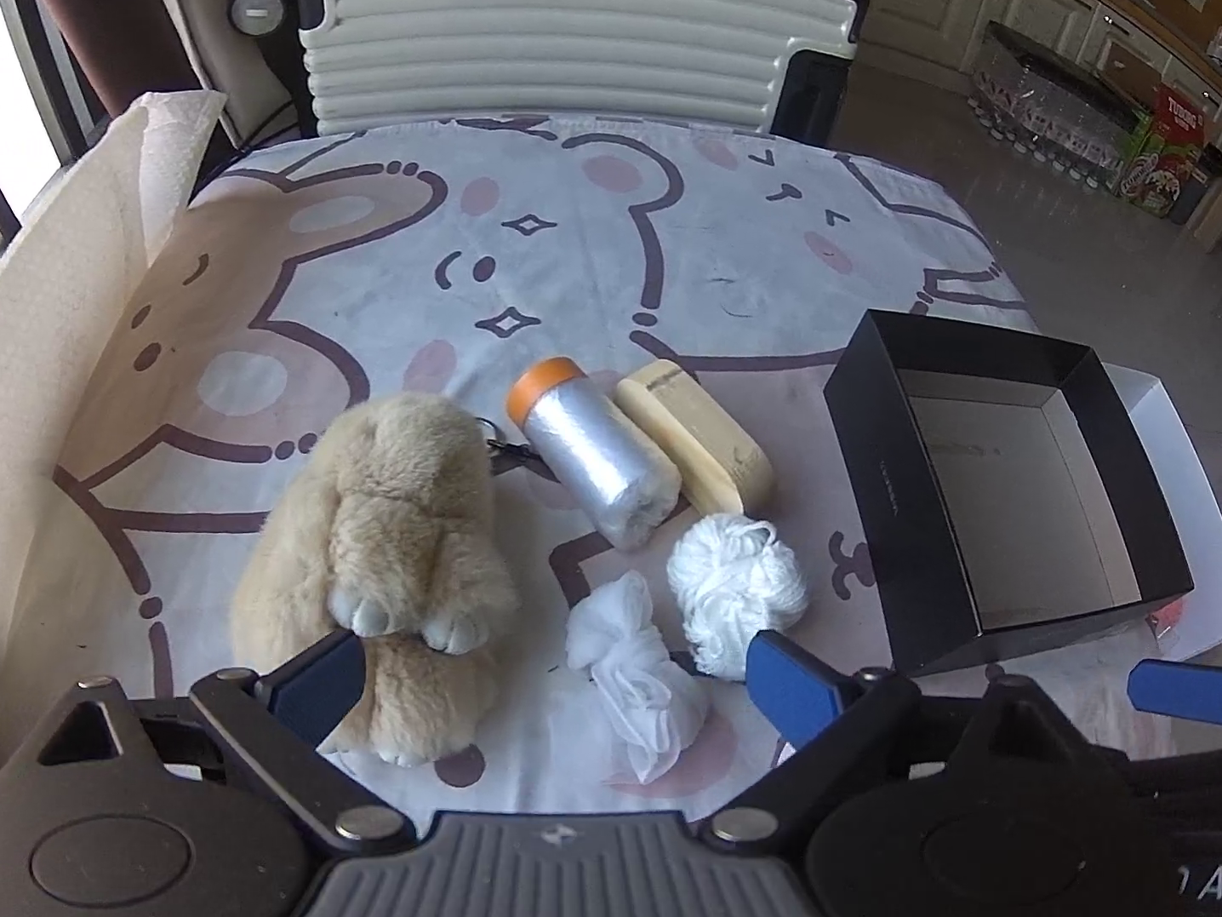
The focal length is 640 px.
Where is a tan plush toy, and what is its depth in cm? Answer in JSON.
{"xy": [380, 550], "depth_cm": 21.6}
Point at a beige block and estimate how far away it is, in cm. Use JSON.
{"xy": [699, 434], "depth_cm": 28.7}
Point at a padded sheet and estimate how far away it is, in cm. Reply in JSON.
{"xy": [21, 398], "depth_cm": 25.9}
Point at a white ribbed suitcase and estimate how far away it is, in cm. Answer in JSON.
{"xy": [558, 13], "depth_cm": 41.2}
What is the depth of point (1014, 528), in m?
0.316
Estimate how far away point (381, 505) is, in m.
0.229
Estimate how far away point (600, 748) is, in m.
0.256
